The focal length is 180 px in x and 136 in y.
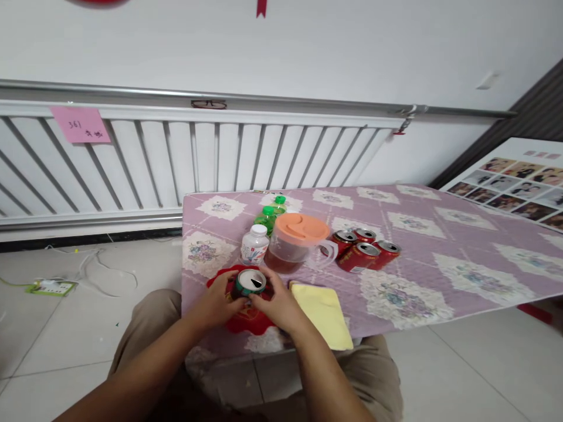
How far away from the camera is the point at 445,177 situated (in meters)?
1.685

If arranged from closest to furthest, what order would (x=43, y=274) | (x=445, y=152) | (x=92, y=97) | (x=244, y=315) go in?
(x=244, y=315) < (x=92, y=97) < (x=43, y=274) < (x=445, y=152)

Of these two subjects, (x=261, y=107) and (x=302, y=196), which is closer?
(x=261, y=107)

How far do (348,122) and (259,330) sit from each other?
1065mm

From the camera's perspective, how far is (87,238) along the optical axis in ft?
2.842

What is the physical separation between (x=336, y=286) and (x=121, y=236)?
1247 mm

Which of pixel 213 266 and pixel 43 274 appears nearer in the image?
pixel 213 266

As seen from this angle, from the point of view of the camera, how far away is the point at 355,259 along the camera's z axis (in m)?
0.570

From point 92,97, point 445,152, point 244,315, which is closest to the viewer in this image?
point 244,315

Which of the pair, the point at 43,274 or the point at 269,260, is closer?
the point at 269,260

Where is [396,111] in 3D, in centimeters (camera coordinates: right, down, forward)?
(53.2, -64.6, 109.6)

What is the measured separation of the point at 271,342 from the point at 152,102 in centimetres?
96.8

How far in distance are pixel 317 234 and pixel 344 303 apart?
10.05 inches

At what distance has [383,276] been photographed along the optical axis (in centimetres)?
63.2

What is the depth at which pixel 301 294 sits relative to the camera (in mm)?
460

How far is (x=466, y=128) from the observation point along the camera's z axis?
174.7 centimetres

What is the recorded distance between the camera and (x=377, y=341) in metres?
0.742

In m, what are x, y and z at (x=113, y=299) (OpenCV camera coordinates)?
(-0.820, 0.586, 0.721)

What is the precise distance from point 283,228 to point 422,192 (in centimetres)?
125.5

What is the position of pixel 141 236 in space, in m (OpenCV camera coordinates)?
(-0.916, 0.222, 1.022)

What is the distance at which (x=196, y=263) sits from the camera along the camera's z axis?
49.0 cm

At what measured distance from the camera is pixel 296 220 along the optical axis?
0.482 meters

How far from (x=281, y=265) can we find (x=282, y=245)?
10.5 centimetres
